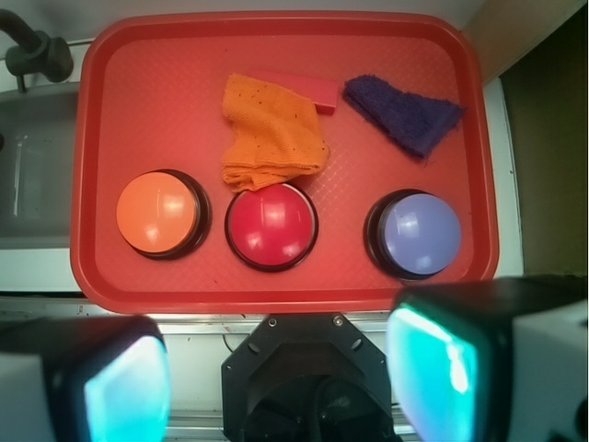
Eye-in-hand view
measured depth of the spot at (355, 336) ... 273 mm
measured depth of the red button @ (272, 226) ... 259 mm
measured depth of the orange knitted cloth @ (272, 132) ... 260 mm
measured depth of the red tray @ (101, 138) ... 303 mm
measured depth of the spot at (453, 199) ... 297 mm
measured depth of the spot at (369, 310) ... 280 mm
